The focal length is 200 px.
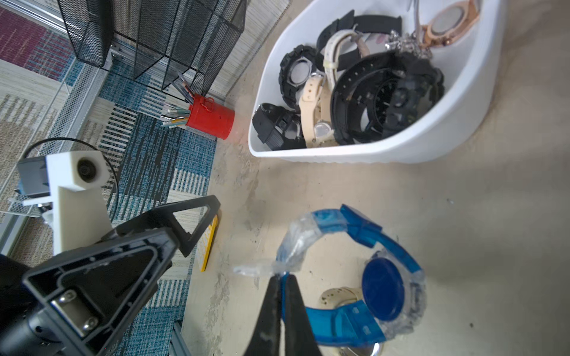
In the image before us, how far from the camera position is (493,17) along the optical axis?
0.084 m

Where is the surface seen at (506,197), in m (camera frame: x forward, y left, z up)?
(0.116, -0.130, -0.011)

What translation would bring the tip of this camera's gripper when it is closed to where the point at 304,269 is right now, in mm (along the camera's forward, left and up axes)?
(133, -26, -49)

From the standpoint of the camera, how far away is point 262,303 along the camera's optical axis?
0.077m

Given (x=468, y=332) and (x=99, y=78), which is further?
(x=99, y=78)

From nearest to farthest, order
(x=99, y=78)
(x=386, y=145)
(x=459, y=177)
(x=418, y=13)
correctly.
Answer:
(x=386, y=145)
(x=459, y=177)
(x=418, y=13)
(x=99, y=78)

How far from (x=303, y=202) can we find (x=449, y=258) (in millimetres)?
154

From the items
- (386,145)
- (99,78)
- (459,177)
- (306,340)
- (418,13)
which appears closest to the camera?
(306,340)

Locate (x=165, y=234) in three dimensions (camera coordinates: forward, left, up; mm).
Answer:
(138, 80, -38)

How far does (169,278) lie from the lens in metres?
0.629

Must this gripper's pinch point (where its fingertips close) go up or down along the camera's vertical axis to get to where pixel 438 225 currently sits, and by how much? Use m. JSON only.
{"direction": "up", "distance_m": 0.018}

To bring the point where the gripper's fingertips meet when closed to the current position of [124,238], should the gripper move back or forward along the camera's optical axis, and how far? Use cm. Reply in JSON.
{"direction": "forward", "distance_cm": 4.1}

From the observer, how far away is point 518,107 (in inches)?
4.72

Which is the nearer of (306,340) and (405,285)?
(306,340)

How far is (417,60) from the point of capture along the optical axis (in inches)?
5.15

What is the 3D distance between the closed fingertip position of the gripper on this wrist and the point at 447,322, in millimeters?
111

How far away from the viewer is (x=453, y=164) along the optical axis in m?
0.140

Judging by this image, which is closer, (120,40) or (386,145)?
(386,145)

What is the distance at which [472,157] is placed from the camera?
13.2 cm

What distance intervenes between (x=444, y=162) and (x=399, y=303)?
0.097m

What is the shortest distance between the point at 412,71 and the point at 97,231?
0.957ft

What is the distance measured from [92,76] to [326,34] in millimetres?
704

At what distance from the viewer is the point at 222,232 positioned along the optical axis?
459 millimetres

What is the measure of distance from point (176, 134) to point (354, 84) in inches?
27.31

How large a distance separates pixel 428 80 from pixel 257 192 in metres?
0.294

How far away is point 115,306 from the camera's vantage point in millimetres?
137

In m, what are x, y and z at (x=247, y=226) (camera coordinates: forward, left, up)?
(0.371, 0.063, -0.087)
